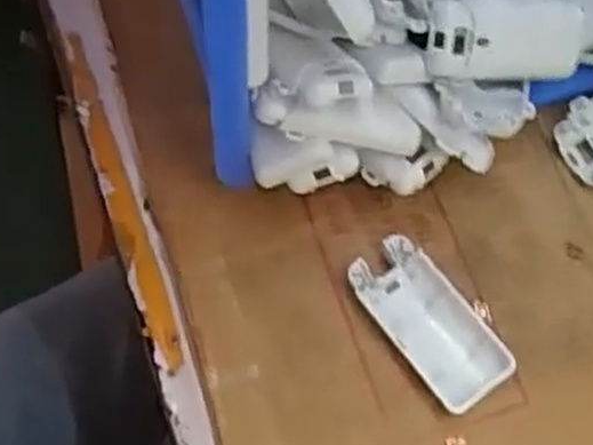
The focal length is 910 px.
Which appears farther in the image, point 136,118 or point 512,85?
point 136,118

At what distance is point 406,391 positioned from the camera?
0.482 meters

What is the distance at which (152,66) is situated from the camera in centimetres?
54.8

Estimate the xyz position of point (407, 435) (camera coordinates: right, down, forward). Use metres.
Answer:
(0.057, 0.108, 0.474)

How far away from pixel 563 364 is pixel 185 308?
20.5 centimetres

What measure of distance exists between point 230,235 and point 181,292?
0.137 ft

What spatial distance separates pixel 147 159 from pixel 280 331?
131mm

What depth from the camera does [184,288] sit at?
497mm

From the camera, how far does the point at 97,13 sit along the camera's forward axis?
0.563 metres

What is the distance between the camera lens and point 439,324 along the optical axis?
0.486m

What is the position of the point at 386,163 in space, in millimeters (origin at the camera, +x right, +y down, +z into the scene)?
(49, -32, 489)

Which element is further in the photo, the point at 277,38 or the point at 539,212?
the point at 539,212

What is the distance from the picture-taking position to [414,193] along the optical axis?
20.71 inches

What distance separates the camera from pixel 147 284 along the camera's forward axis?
50.0 cm

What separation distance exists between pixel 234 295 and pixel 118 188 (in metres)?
0.094

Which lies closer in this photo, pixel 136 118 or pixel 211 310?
pixel 211 310

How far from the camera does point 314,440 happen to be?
46.7 centimetres

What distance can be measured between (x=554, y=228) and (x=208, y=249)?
199mm

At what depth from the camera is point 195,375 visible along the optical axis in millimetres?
480

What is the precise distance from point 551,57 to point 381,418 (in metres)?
0.212

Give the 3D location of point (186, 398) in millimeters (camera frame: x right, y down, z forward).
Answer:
(-56, 89, 476)
